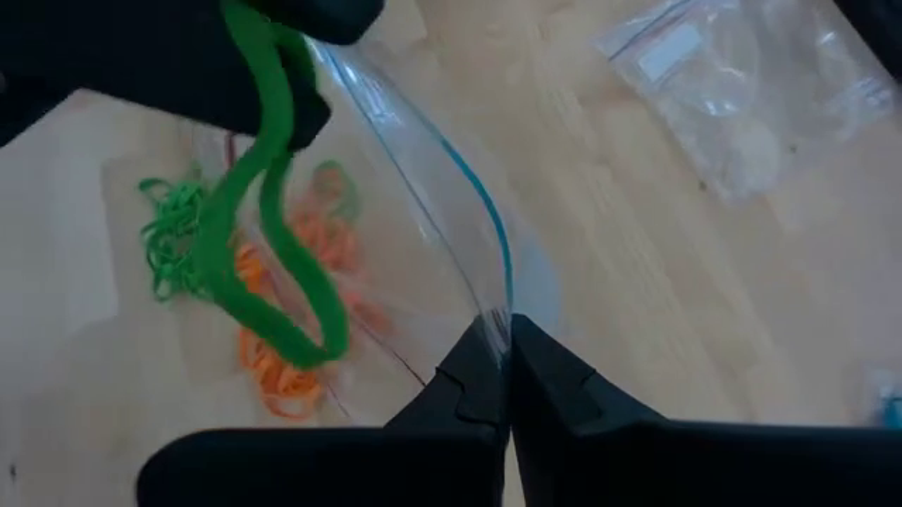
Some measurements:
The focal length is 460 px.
Q1. need the TCP aimed at the white label @ (681, 42), camera frame up or down?
A1. up

Q2. can u tell if the white label @ (681, 42) is left or right of gripper
A2. right

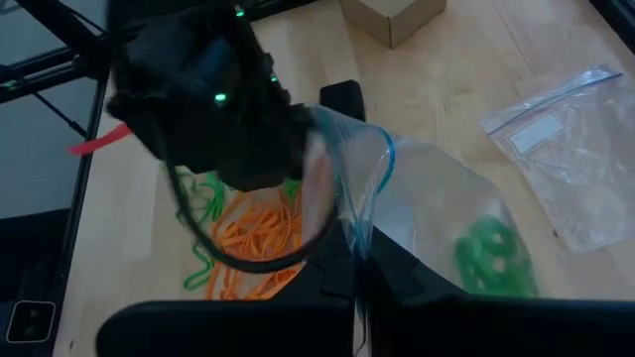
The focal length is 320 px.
Q3. need the TCP aimed at the small cardboard box @ (389, 19), camera frame up or down?
A3. up

Q4. can u tell if the white label @ (546, 128) is left or right of gripper
A4. right

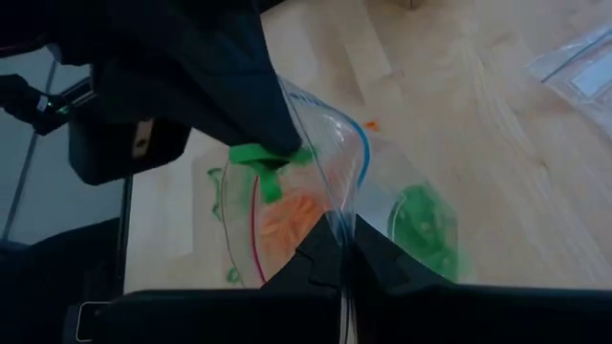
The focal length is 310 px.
Q5. need the TCP aimed at the white label @ (594, 77), camera frame up or down?
A5. up

Q6. can u tell if the white label @ (594, 77) is left or right of gripper
A6. right

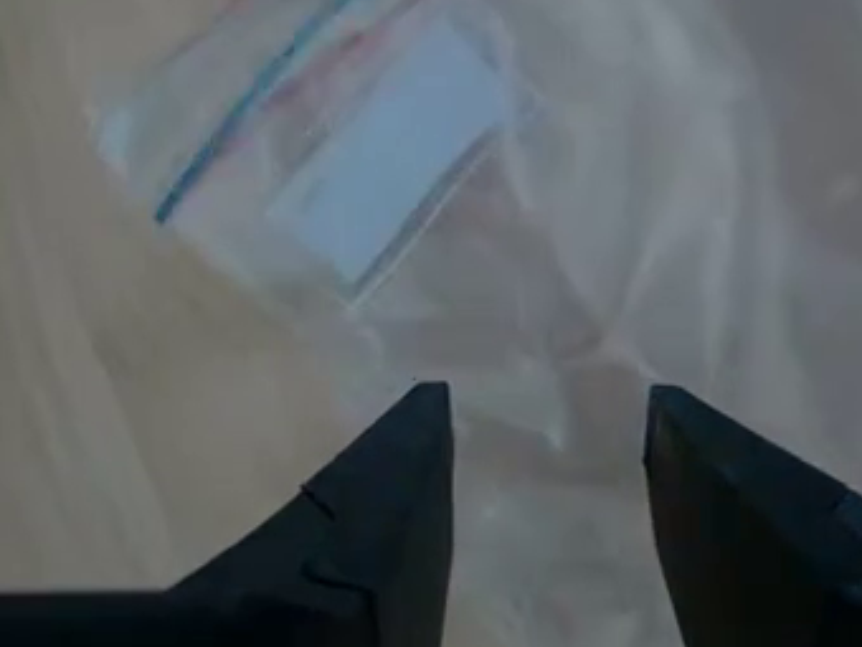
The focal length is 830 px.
Q7. need the TCP aimed at the white label @ (358, 191), camera frame up or down?
A7. up

Q8. can u tell if the white label @ (358, 191) is left or right of gripper
A8. left

